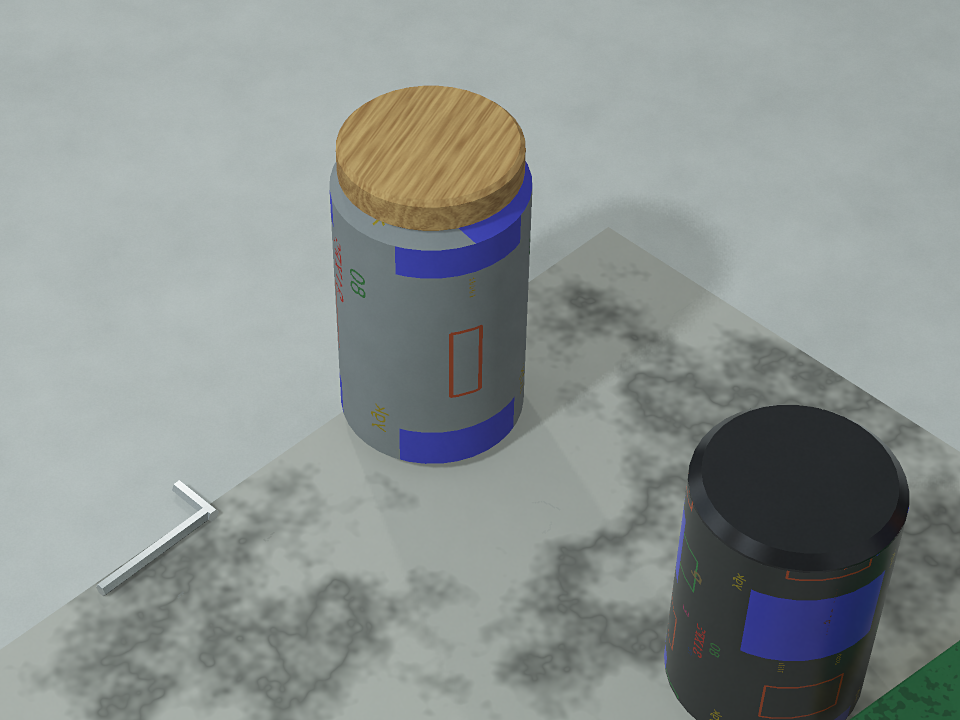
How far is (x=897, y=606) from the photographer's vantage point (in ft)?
2.483

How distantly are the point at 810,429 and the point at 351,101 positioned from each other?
0.381 metres

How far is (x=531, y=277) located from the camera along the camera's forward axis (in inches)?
34.86

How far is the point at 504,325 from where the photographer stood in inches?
29.88

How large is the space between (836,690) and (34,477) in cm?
33.2

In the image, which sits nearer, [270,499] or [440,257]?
[440,257]

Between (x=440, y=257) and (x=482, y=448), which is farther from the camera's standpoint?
(x=482, y=448)

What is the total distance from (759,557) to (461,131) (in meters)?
0.201

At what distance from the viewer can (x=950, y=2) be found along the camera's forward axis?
3.409ft

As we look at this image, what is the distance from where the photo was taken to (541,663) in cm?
73.6

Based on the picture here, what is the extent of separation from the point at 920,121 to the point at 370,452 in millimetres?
344

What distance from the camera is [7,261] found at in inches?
34.98

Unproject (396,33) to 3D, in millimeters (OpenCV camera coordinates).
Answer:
(-43, -169, 1013)

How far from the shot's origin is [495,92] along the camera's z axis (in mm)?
980

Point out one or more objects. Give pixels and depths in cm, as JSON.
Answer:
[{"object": "jar", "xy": [431, 272], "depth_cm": 72.2}, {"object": "can", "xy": [782, 565], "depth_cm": 63.4}]

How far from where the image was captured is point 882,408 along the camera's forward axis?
0.830 metres

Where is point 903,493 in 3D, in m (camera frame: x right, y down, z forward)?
(0.141, 0.044, 0.654)
